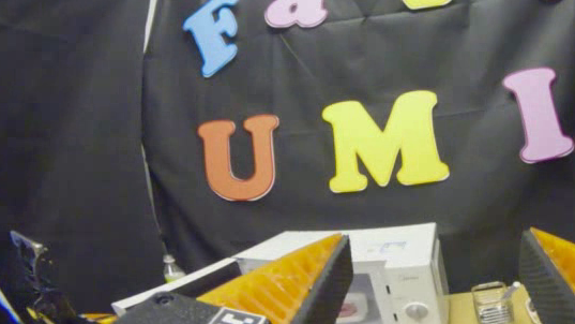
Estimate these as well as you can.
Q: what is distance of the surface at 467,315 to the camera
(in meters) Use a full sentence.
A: From where the picture was taken, the surface at 467,315 is about 0.663 m away.
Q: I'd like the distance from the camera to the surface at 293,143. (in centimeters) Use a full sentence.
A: Looking through the camera, the surface at 293,143 is about 107.7 cm away.
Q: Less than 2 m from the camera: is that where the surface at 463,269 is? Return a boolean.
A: true
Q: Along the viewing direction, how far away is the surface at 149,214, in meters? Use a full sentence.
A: Measured from the camera, the surface at 149,214 is 1.132 m away.
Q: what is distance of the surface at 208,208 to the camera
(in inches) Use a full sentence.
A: The distance between the lens and the surface at 208,208 is 44.4 in.
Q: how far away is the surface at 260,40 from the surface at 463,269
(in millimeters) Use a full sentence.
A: The estimated distance from the surface at 260,40 to the surface at 463,269 is 1072 mm.
